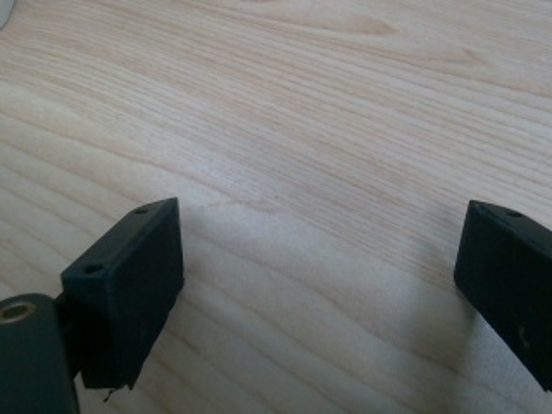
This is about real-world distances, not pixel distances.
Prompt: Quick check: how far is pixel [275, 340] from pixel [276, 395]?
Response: 1.3 cm

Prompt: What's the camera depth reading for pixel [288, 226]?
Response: 11.0 cm

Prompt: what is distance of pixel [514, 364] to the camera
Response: 9.1 cm

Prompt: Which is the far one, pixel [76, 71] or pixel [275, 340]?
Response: pixel [76, 71]

